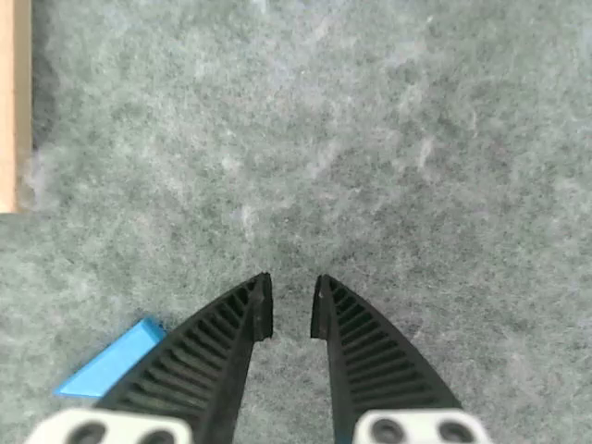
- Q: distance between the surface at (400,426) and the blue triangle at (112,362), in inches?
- Roughly 3.5 inches
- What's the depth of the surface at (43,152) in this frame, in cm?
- Roughly 12.6 centimetres
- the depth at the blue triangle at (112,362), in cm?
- Roughly 12.6 centimetres
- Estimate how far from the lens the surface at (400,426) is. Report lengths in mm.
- Roughly 74 millimetres
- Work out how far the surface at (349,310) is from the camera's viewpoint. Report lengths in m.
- Roughly 0.110 metres
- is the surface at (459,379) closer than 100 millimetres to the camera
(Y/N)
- N
